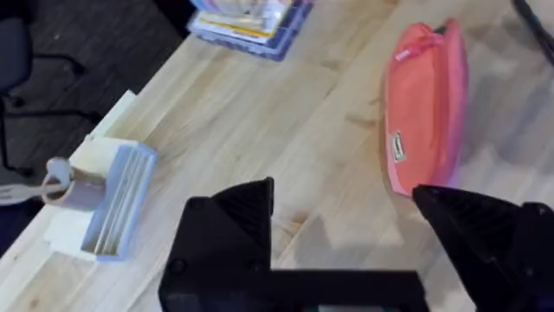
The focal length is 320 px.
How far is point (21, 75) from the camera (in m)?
1.347
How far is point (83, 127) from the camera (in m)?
1.734
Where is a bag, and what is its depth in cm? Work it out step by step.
Location: (426, 81)
Endpoints: (386, 107), (463, 107)
Apparent span = 463 - 386 = 77 px
Physical span ≈ 9.6 cm
Distance from the camera = focal length · physical span / apparent span = 320 · 9.6 / 77 = 39.9 cm
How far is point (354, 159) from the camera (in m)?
0.439
